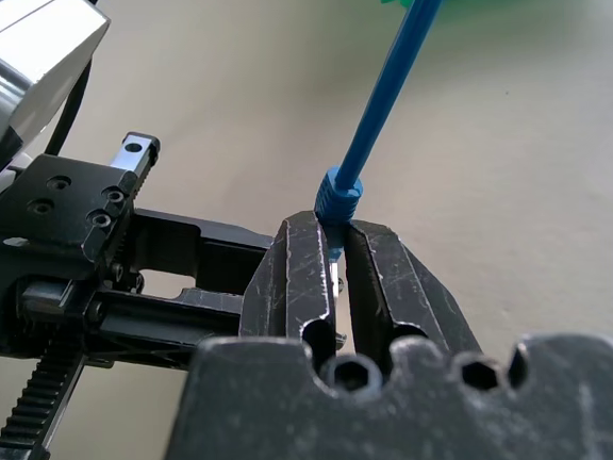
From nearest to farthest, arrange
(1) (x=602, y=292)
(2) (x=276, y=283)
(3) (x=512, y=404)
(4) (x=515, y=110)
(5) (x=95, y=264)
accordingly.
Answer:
(3) (x=512, y=404)
(2) (x=276, y=283)
(5) (x=95, y=264)
(1) (x=602, y=292)
(4) (x=515, y=110)

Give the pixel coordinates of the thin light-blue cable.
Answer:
[391,83]

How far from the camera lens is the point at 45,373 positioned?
0.313 feet

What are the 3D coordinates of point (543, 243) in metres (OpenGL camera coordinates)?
(0.076, -0.004, -0.136)

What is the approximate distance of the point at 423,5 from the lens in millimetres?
70

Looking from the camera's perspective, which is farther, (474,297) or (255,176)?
(255,176)

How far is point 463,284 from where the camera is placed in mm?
137

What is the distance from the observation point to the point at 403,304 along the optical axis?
6.8 cm

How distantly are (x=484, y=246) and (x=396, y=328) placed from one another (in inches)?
3.55

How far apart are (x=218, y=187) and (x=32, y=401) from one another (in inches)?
4.68

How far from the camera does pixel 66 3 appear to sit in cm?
7.9

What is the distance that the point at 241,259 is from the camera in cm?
12.9

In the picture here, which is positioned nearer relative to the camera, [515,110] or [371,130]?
[371,130]

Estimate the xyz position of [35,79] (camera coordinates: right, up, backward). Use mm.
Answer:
(-45, 25, -69)

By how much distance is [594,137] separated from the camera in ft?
0.484

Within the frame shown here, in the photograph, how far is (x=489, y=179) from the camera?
15.3 centimetres

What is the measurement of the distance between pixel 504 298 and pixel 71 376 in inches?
4.77
